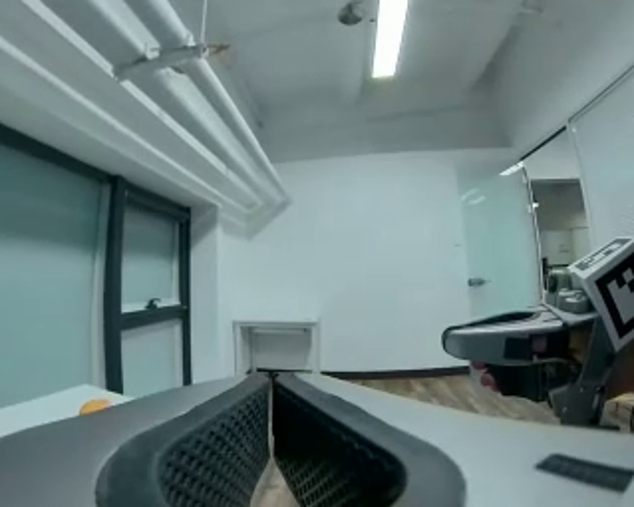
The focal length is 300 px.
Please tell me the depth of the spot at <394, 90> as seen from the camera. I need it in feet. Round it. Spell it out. eleven feet
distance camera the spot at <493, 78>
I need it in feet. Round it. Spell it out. eleven feet
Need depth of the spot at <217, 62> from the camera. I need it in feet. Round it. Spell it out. seven feet
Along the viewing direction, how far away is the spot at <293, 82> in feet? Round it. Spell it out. ten feet
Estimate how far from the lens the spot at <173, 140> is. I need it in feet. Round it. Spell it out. five feet
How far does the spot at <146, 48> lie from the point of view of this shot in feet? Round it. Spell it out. three feet
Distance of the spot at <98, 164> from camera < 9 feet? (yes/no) yes
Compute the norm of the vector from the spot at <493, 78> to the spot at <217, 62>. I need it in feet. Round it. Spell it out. eleven feet
